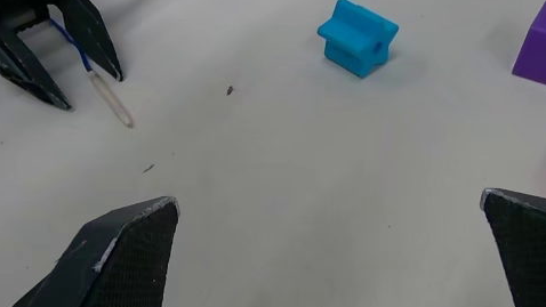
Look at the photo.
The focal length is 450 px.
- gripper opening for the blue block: 3.9 centimeters
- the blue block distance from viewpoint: 23.4 centimeters
